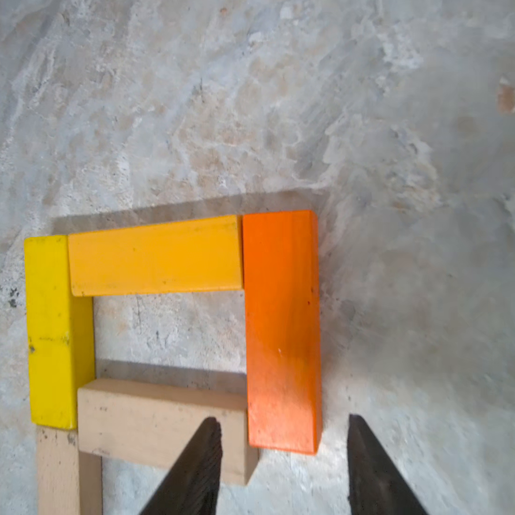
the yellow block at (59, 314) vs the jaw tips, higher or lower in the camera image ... higher
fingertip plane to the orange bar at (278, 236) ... 0.053 meters
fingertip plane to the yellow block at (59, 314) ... 0.066 meters
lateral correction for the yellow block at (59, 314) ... left
